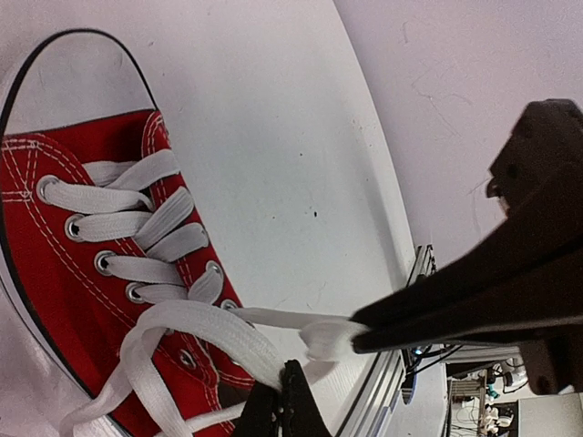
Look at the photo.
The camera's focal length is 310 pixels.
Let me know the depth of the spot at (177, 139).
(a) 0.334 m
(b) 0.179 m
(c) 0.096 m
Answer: (b)
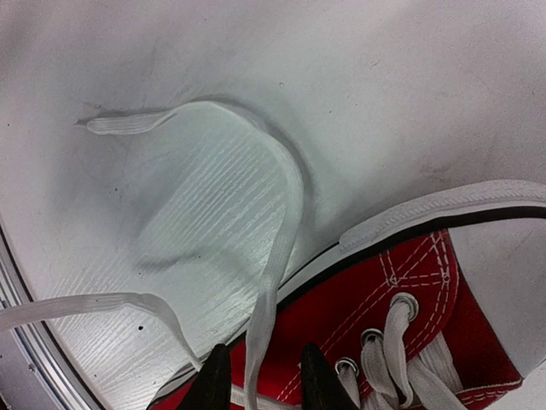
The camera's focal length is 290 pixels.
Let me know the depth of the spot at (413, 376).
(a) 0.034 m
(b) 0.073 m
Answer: (b)
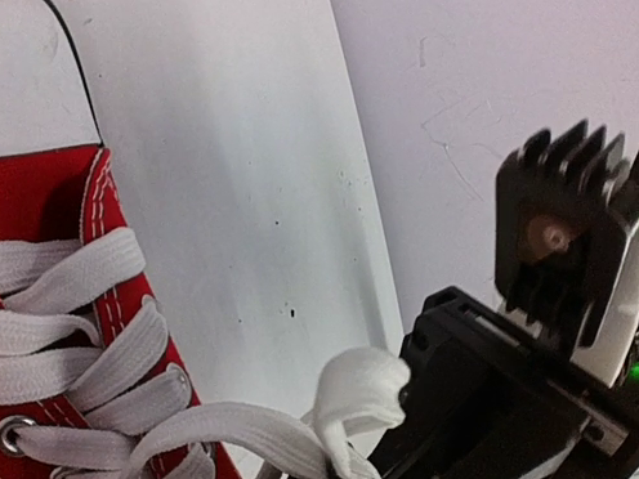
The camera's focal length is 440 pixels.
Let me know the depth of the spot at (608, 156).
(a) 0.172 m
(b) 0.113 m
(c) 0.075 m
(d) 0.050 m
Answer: (c)
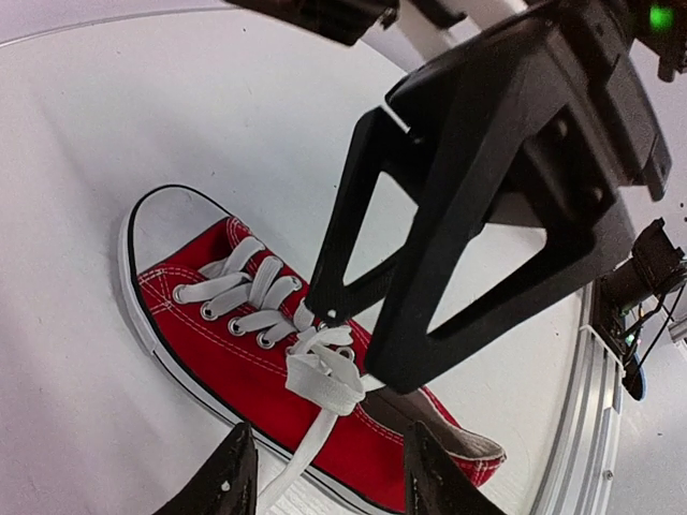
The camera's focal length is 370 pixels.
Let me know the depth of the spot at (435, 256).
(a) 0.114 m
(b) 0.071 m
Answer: (b)
